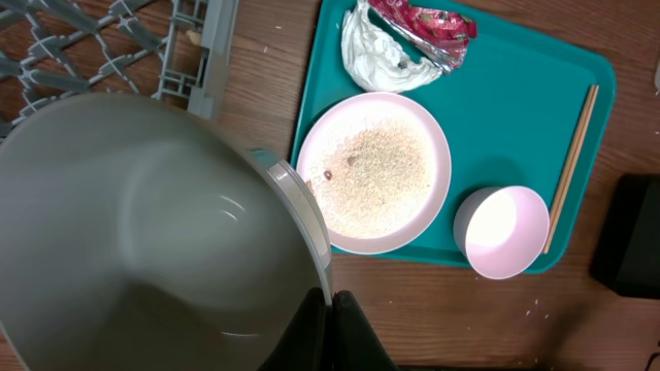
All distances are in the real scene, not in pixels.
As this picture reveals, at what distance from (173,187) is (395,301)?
14.92 inches

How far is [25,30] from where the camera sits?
0.294m

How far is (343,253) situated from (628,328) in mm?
545

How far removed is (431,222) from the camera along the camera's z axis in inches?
16.22

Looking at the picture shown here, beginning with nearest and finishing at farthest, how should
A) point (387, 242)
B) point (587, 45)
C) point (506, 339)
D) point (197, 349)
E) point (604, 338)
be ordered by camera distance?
point (197, 349) → point (387, 242) → point (587, 45) → point (506, 339) → point (604, 338)

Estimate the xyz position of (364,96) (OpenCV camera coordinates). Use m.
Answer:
(0.036, -0.096, 0.359)

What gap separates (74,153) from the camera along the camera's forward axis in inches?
4.44

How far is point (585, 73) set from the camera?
0.443 m

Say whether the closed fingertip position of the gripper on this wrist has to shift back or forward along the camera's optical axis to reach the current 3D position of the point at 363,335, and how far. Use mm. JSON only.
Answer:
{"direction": "back", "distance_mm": 29}

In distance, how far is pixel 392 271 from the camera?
17.22 inches

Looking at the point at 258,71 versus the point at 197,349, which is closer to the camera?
the point at 197,349

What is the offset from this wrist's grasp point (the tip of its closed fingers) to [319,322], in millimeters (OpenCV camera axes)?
(-2, -4, -22)

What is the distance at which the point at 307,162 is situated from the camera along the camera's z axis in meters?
0.372

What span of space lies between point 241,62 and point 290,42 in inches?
2.17

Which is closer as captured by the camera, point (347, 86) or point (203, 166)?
point (203, 166)

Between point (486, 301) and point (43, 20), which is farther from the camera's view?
point (486, 301)

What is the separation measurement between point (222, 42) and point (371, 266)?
30.4 cm

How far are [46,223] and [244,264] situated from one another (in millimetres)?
72

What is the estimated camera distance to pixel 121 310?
0.135 metres

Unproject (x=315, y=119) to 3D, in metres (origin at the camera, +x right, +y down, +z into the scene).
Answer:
(-0.018, -0.074, 0.371)

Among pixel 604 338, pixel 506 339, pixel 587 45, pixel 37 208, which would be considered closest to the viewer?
pixel 37 208

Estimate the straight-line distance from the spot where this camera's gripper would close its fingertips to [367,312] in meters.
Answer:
0.374

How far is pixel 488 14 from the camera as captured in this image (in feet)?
1.251

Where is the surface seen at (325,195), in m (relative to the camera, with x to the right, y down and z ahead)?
(-0.007, 0.010, 0.388)

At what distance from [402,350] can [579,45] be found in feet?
1.561

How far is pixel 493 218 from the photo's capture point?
0.449 meters

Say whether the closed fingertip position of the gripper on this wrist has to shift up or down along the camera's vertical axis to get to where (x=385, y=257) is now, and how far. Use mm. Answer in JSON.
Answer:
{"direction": "down", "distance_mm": 54}
